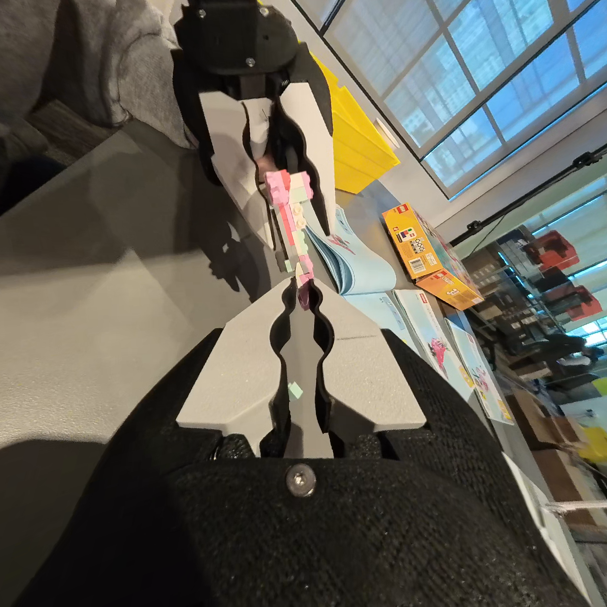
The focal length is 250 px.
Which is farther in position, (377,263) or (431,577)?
(377,263)

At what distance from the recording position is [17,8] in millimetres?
122

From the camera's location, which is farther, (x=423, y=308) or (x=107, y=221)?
(x=423, y=308)

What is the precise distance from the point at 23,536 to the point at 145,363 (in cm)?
6.9

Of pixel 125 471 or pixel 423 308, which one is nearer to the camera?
pixel 125 471

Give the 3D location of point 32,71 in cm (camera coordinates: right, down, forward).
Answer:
(-15.0, -12.8, 14.1)

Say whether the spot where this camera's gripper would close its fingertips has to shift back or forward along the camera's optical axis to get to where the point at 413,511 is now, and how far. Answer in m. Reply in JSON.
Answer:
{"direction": "back", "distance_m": 0.107}

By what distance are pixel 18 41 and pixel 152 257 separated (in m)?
0.12

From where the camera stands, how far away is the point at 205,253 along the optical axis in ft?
0.66

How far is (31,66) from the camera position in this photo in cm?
13.9

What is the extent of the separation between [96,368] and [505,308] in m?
4.93

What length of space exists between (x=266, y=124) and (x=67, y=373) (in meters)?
0.19

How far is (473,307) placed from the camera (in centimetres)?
392.5

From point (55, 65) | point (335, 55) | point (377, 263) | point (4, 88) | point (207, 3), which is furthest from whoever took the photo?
point (335, 55)

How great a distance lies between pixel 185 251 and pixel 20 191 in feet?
0.41

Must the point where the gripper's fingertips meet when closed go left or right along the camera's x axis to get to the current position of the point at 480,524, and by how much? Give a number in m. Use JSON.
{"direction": "right", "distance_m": 0.031}

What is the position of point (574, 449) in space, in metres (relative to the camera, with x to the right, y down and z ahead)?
(2.471, 1.327, 2.322)

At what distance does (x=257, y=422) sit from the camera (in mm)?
69

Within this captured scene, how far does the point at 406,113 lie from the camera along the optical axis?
2.59m

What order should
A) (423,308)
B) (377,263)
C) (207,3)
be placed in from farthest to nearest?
(423,308) → (377,263) → (207,3)

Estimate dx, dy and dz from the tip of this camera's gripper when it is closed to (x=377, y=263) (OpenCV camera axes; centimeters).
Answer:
(10.4, -4.3, 20.3)

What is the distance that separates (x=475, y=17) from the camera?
82.43 inches

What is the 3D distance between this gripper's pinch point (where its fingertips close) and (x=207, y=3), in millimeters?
183

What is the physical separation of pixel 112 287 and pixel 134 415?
4.22 inches

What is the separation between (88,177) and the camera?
0.549 ft

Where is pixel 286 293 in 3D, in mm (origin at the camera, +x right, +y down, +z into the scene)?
(-8, -5, 119)

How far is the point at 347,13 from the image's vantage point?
2056 millimetres
